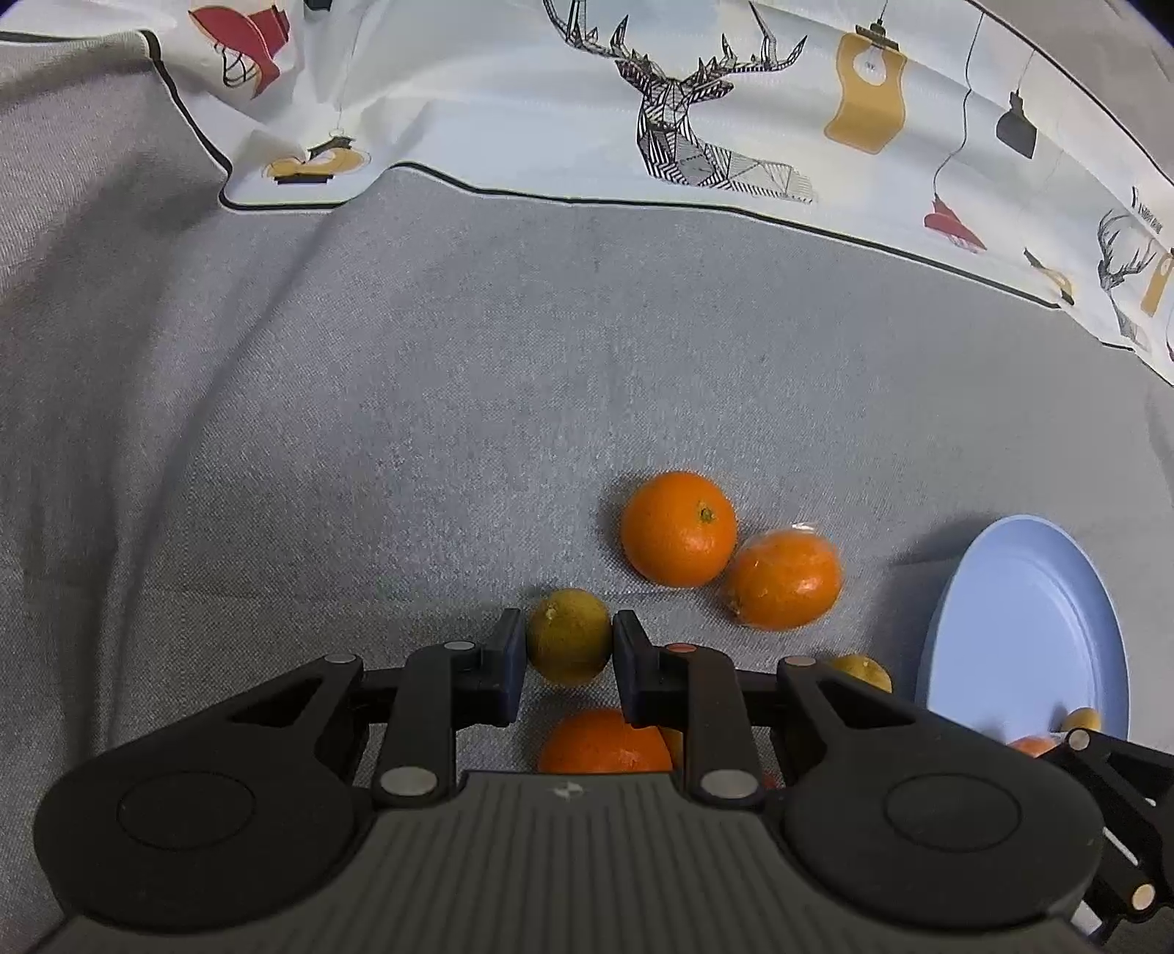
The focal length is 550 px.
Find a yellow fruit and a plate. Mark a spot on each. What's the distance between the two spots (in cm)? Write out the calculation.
Yellow fruit: pixel (569, 634), depth ≈ 14.1 cm
Plate: pixel (1025, 647), depth ≈ 20.0 cm
Difference across the image ≈ 23.8 cm
Depth difference = 20.0 − 14.1 = 5.9 cm
Distance = √(difference across the image² + depth difference²) = √(23.8² + 5.9²) = 24.5 cm
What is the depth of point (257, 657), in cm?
15.6
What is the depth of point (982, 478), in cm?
23.9
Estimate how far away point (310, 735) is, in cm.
6.6
